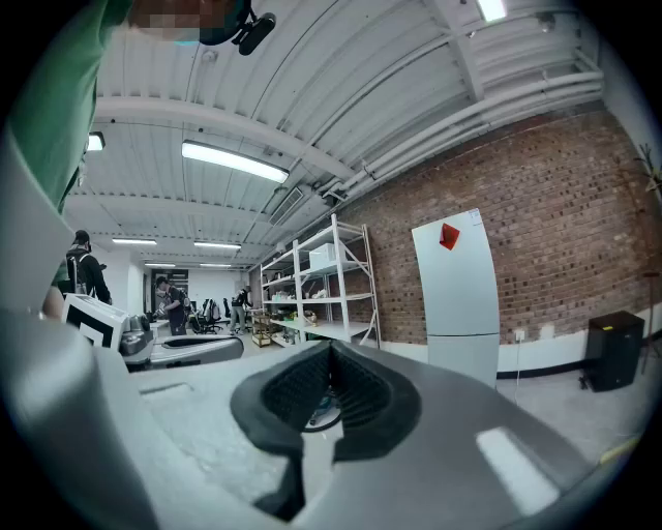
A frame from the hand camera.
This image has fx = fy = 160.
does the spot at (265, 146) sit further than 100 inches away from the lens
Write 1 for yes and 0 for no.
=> 0
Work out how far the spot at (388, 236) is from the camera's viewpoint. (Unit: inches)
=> roughly 77.8 inches
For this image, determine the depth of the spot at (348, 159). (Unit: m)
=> roughly 1.999 meters
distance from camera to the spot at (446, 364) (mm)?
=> roughly 880 millimeters
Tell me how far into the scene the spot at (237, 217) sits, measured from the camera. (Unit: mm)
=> roughly 2779 millimeters
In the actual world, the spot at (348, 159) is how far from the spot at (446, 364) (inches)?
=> roughly 102.0 inches
